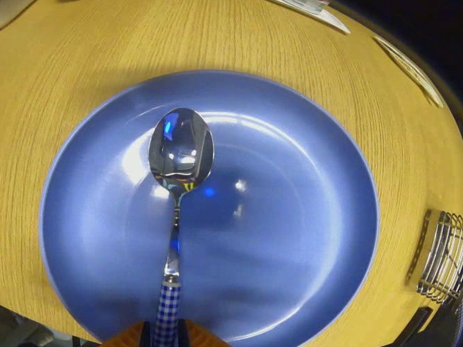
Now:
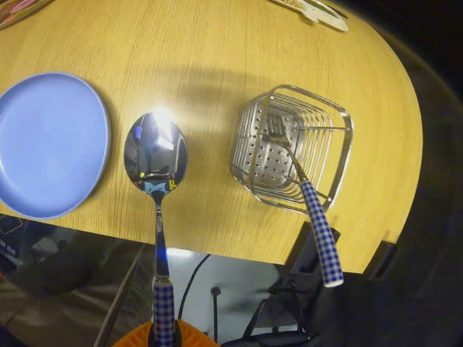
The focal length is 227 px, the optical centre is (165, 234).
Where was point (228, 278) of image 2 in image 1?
hidden
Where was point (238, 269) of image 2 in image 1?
hidden
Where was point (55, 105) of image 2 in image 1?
[260, 156]
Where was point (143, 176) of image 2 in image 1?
moved
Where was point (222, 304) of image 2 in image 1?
out of view
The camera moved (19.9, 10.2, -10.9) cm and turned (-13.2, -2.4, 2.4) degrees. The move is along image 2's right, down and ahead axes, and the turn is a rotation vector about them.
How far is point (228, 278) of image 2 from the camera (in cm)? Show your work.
In image 1: hidden, so can't triangulate
Estimated depth ≈ 126.8 cm
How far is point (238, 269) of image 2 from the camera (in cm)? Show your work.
In image 1: hidden, so can't triangulate
Estimated depth ≈ 123.5 cm
